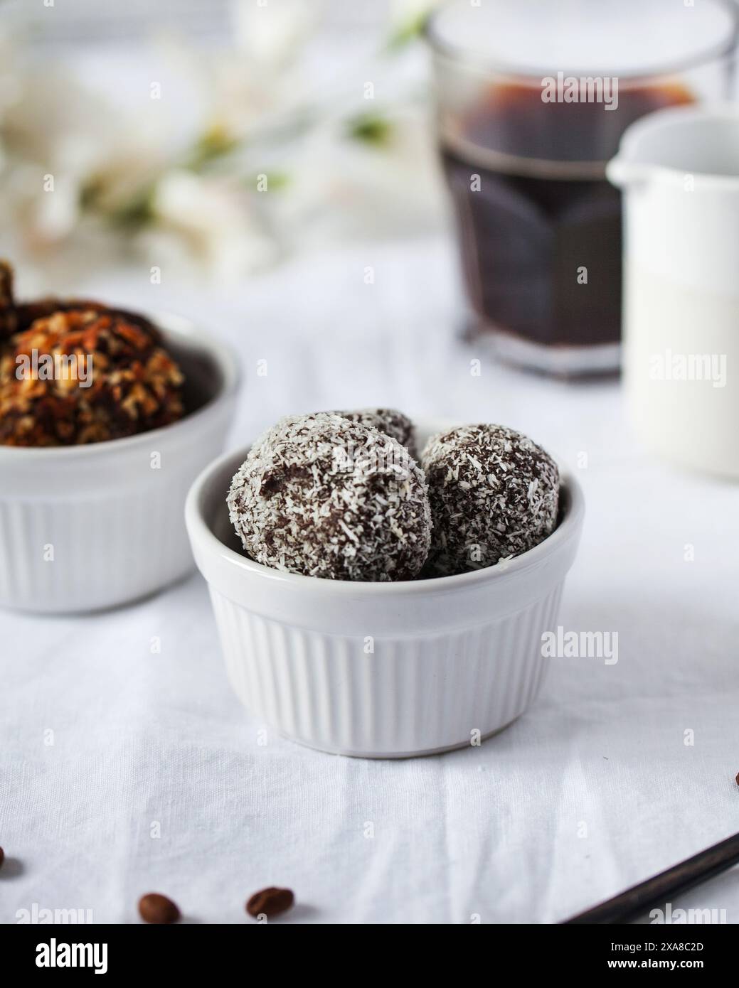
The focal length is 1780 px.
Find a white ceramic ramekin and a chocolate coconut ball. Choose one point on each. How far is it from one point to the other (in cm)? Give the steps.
White ceramic ramekin: at (381, 640), depth ≈ 39.2 cm
Chocolate coconut ball: at (333, 502), depth ≈ 38.9 cm
Difference across the image ≈ 3.2 cm
Depth difference = 39.2 − 38.9 = 0.3 cm
Straight-line distance = √(difference across the image² + depth difference²) = √(3.2² + 0.3²) = 3.2 cm
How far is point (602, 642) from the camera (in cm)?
44.9
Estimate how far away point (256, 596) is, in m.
0.397
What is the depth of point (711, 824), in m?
0.392
